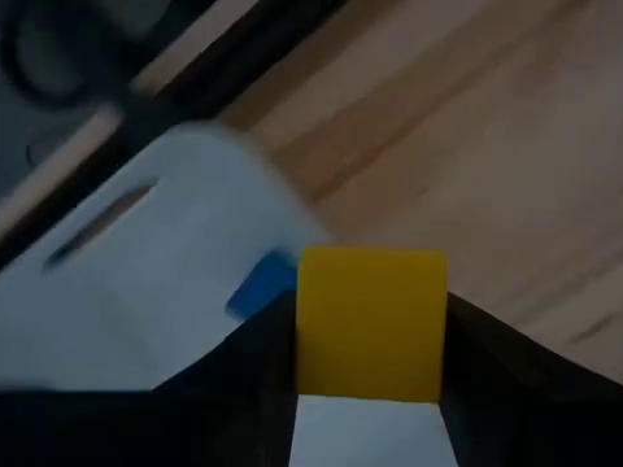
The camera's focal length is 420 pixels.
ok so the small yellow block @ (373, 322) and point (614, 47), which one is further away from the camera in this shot Point (614, 47) is more distant.
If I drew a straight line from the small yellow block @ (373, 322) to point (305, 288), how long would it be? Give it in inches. Looks like 0.6 in.
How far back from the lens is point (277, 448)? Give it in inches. About 3.0 in from the camera.
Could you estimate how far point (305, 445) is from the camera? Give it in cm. Roughly 23.5 cm.
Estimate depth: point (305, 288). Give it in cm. The camera is 8.0 cm from point (305, 288).
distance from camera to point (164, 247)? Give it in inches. Around 9.0 in.
